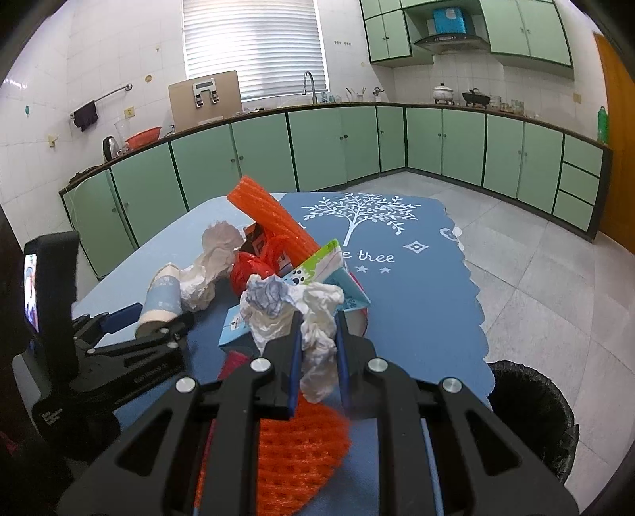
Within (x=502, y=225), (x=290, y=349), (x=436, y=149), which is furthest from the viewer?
(x=436, y=149)

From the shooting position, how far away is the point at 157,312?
0.16 m

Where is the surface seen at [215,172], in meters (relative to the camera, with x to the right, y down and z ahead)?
(-0.705, -0.597, 1.483)

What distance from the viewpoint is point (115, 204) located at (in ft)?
3.64

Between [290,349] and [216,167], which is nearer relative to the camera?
[290,349]

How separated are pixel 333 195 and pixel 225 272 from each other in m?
0.32

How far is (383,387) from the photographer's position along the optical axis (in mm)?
66

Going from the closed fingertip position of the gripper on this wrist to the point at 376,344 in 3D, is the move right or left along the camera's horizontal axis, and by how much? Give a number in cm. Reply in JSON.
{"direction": "right", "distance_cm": 4.8}

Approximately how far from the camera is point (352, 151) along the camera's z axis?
198.0 cm

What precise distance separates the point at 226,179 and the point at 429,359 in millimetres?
1687

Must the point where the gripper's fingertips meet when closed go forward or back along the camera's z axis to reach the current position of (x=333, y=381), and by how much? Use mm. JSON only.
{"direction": "back", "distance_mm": 20}

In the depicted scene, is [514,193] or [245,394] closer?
[245,394]

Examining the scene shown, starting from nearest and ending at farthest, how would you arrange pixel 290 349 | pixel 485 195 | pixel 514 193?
pixel 290 349 < pixel 514 193 < pixel 485 195

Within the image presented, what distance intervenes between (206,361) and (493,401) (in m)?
0.51

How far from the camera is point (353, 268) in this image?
0.925 feet

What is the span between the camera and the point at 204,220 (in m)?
0.48

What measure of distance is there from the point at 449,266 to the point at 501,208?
182.7cm

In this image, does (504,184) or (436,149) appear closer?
(504,184)

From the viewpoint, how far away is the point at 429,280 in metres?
0.25

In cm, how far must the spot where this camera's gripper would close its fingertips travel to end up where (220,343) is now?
8.6

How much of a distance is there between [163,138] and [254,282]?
1.62 meters

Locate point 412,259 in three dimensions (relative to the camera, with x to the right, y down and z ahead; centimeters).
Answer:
(11.5, 0.0, 28.1)

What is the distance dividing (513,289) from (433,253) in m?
0.93

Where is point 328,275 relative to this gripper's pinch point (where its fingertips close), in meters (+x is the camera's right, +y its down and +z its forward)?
(0.005, -0.026, 0.022)

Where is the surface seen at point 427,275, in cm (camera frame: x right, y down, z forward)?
(12.2, 1.8, 25.4)

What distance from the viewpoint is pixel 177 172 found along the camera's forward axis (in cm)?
133.0

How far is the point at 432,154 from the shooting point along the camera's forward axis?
81.94 inches
